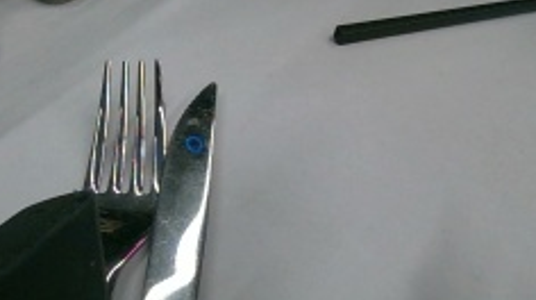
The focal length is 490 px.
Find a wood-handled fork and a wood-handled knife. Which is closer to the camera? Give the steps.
Wood-handled fork: pixel (126, 123), depth ≈ 16.5 cm
Wood-handled knife: pixel (180, 232), depth ≈ 13.8 cm
Compare the depths: 13.8 < 16.5
Closer: wood-handled knife
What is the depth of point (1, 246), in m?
0.066
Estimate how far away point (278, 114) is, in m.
0.176
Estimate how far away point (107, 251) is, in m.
0.133
